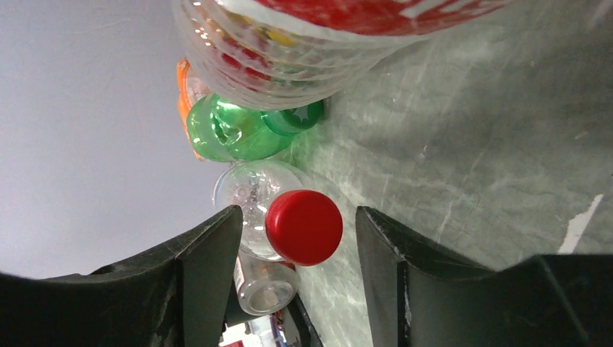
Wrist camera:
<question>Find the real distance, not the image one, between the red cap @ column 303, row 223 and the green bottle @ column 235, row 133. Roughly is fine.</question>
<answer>about 10 cm</answer>
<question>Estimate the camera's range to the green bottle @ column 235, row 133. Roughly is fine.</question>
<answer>about 20 cm</answer>
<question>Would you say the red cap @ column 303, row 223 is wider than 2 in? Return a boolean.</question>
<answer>false</answer>
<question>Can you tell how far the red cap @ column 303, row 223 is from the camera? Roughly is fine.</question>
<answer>about 13 cm</answer>
